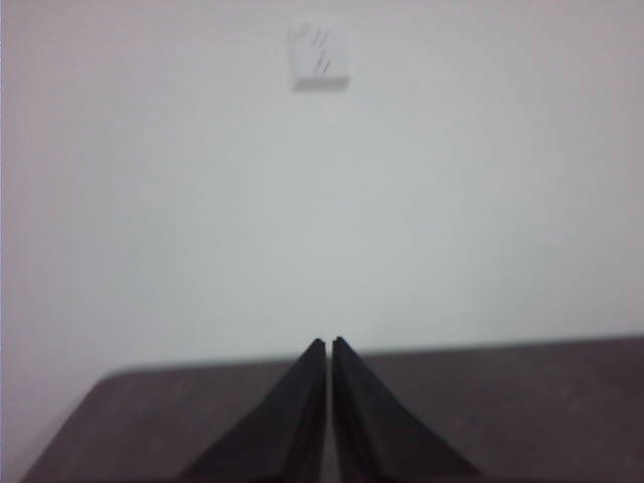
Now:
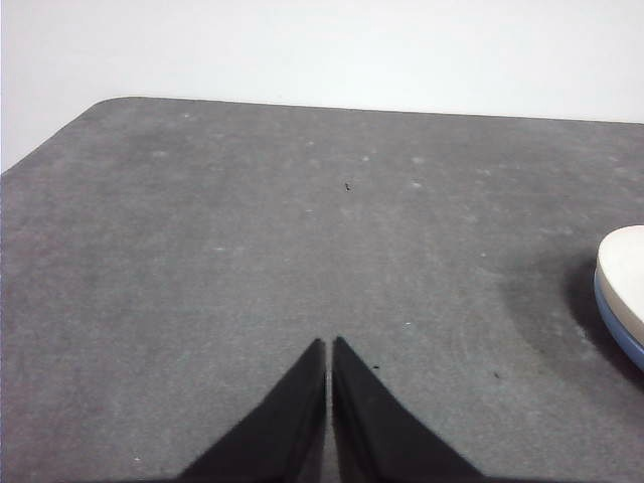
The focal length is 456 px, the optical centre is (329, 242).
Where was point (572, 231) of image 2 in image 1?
out of view
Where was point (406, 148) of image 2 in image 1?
hidden
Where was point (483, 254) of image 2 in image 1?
out of view
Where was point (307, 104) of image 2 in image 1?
[288, 357]
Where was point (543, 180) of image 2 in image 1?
[506, 429]
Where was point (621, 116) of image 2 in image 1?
[565, 334]
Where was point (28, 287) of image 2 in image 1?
out of view
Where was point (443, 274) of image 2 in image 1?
out of view
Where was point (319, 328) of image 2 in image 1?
out of view
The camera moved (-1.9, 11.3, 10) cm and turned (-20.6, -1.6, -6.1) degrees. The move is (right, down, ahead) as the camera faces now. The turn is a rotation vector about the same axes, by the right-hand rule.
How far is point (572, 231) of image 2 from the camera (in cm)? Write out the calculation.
Match in image 1: out of view, so can't triangulate
Estimated depth ≈ 42.9 cm
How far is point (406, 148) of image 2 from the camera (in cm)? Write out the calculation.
Match in image 1: hidden, so can't triangulate
Estimated depth ≈ 58.4 cm
